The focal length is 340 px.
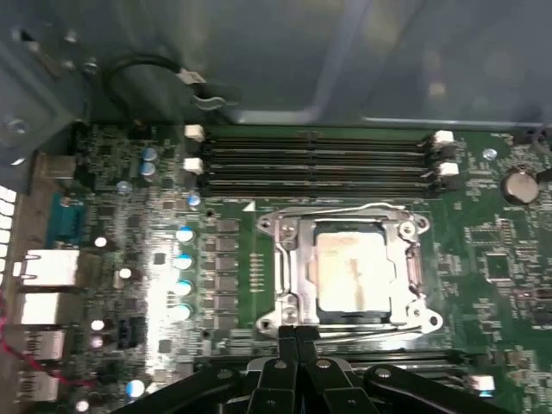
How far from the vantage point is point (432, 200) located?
21.0cm

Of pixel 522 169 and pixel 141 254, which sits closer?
pixel 141 254

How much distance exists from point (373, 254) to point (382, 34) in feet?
0.362

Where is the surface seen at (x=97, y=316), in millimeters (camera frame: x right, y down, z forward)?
(-93, 56, 180)

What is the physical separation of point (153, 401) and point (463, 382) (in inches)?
6.33

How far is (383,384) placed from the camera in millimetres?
103

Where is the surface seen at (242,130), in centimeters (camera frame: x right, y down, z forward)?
(-1.9, -5.0, 21.2)

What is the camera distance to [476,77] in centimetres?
17.3

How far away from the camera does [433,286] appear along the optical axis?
0.646ft

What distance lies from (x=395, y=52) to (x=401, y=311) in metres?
0.132

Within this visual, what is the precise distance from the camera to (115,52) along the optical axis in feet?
0.497

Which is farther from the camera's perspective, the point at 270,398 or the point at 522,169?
the point at 522,169

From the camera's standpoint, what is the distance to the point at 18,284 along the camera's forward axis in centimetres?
15.4

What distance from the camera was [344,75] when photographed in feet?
0.562

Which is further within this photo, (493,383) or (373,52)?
(493,383)

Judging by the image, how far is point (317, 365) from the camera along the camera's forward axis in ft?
0.372

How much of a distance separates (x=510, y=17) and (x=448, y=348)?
16.3 cm

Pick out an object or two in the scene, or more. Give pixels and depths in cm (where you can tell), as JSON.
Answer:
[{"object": "cpu cover", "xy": [289, 259], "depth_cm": 19.0}, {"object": "green motherboard", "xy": [483, 259], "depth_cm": 20.3}, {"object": "thin metal wire", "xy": [345, 210]}]
